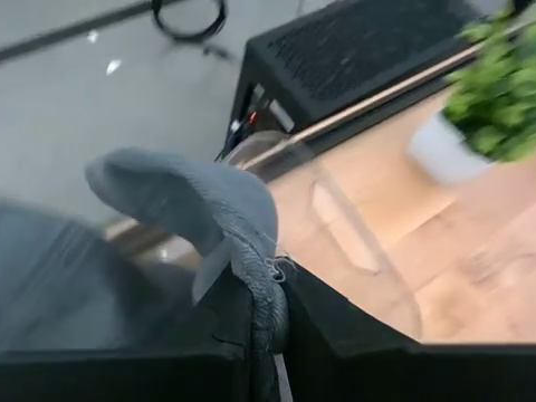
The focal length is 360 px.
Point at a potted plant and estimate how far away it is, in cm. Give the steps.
Position in the image: (509, 112)
Opposite edges: (469, 26), (518, 159)
Span in the image = sqrt((518 - 469)^2 + (159 - 26)^2) = 142 px
True span ≈ 11.2 cm
Distance = focal length * true span / span in the image = 360 * 11.2 / 142 = 28.4 cm
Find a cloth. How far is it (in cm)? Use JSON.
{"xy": [46, 292], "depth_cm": 15.6}
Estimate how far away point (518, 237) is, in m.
0.365
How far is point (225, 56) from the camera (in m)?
1.504
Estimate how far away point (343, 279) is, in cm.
32.9
